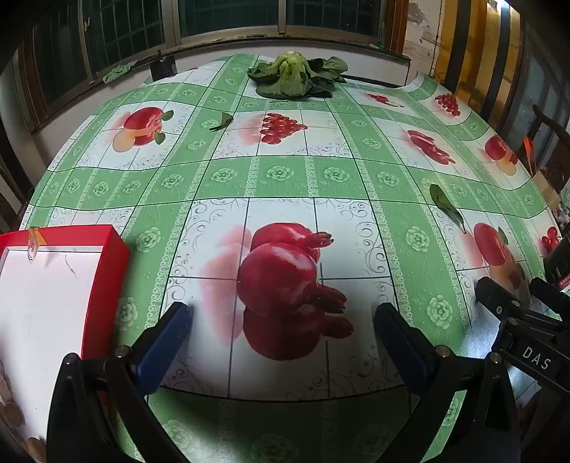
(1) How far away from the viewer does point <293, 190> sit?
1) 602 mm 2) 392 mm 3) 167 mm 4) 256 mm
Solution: 3
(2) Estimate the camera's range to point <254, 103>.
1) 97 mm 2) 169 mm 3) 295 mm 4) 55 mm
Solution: 3
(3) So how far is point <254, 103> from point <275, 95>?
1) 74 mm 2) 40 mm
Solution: 2
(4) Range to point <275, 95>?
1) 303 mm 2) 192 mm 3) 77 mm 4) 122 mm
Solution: 1
